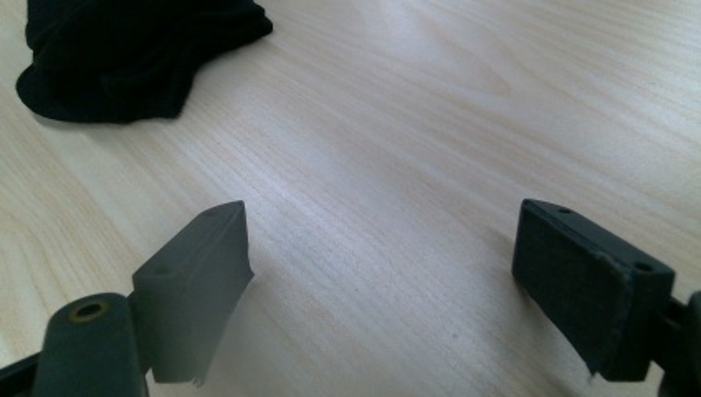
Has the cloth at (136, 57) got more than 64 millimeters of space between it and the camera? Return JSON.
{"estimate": true}
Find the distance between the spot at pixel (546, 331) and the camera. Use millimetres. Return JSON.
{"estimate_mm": 95}
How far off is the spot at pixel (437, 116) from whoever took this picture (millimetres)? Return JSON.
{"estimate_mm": 133}
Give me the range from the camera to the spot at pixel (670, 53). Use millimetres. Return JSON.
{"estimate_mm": 143}
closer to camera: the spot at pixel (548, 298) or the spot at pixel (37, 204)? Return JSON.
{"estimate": "spot at pixel (548, 298)"}
